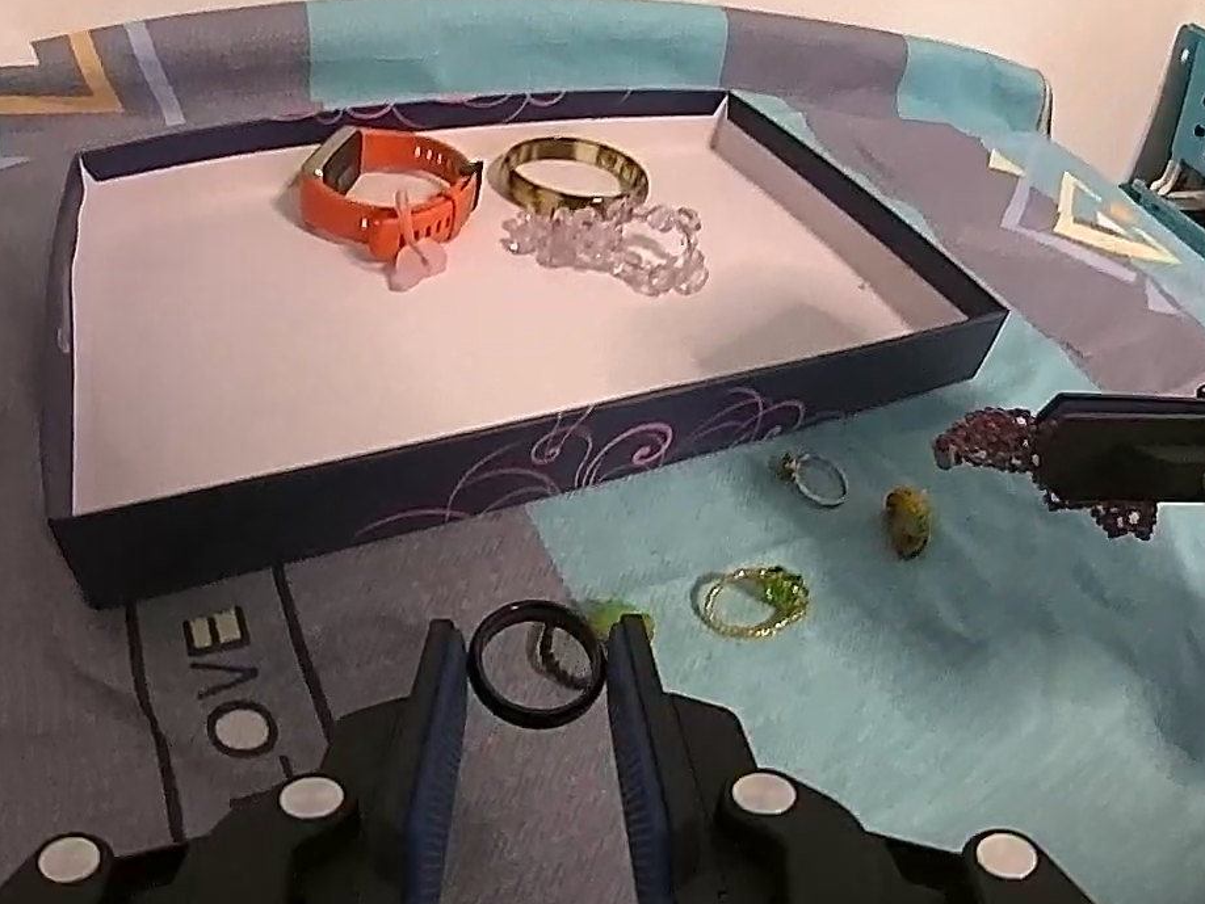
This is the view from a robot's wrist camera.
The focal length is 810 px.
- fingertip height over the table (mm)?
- Around 39 mm
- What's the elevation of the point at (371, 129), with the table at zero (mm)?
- Around 19 mm
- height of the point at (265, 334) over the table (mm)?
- Around 0 mm
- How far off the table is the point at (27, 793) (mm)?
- Around 0 mm
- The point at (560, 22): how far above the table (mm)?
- Around 28 mm
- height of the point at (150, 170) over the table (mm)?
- Around 16 mm
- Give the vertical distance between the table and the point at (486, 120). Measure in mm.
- Around 17 mm
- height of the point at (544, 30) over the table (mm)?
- Around 23 mm
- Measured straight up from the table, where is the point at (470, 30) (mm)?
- Around 24 mm
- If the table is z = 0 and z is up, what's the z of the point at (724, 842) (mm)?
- Around 77 mm
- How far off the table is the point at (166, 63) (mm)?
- Around 21 mm
